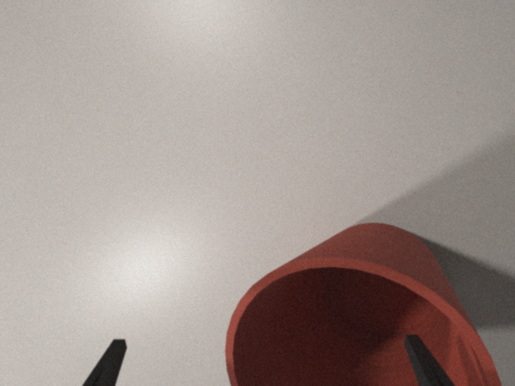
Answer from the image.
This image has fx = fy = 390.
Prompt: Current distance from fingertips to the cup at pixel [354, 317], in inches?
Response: 3.5 in away.

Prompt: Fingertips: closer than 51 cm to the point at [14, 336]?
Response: Yes.

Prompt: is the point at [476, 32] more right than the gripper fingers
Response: Yes.

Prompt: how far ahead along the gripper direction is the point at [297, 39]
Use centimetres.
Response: Around 11.1 cm forward.

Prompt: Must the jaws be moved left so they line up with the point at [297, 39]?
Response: No.

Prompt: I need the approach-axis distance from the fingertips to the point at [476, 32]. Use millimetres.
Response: Approx. 82 mm.

